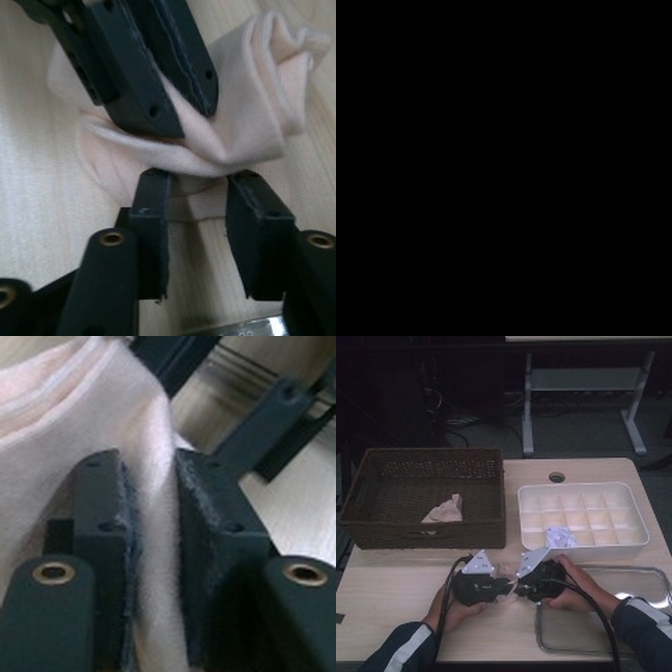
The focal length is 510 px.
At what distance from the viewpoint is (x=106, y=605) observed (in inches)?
2.97

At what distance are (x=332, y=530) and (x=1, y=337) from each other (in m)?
0.12

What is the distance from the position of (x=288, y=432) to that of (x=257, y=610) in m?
0.06

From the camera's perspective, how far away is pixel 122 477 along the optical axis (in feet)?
0.29

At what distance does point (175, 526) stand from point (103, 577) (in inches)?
0.78

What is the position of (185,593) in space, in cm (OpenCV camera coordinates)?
(0.2, 1.4, 8.4)

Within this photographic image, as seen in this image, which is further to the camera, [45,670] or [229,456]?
[229,456]

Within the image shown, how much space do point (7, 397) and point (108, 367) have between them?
0.02 meters

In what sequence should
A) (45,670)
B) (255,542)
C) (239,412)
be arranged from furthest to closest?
1. (239,412)
2. (255,542)
3. (45,670)

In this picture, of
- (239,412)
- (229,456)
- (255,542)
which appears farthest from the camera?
(239,412)

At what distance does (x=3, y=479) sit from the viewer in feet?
0.25

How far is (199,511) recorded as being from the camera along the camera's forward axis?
0.08 m

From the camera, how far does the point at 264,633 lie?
0.07m

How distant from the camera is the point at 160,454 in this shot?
92 mm

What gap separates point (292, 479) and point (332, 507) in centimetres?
1.3

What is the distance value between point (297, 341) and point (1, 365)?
10.5 centimetres

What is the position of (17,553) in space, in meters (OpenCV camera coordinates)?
(-0.027, 0.009, 0.088)

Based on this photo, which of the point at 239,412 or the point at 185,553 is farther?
the point at 239,412

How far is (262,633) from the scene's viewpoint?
0.237 feet

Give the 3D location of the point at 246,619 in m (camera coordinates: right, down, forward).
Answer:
(0.011, 0.016, 0.076)

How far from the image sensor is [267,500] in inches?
5.88

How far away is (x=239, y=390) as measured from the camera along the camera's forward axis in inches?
6.56

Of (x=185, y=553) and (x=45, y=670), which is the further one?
(x=185, y=553)
